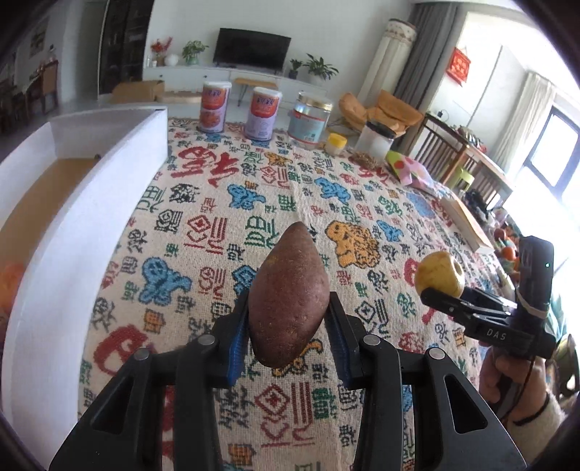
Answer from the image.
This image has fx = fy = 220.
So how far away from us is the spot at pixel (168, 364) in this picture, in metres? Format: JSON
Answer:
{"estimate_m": 0.063}
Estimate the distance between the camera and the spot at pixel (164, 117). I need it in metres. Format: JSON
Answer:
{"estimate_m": 0.281}
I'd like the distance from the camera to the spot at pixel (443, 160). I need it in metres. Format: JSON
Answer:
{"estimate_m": 1.684}
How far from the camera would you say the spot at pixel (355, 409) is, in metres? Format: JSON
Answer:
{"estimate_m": 0.168}
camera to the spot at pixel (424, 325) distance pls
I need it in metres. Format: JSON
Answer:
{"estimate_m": 0.257}
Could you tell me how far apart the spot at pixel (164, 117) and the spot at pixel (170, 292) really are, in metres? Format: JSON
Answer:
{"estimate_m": 0.274}
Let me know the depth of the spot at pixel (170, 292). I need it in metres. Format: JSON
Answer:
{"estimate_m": 0.205}
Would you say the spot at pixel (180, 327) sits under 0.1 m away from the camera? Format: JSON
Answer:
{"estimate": false}
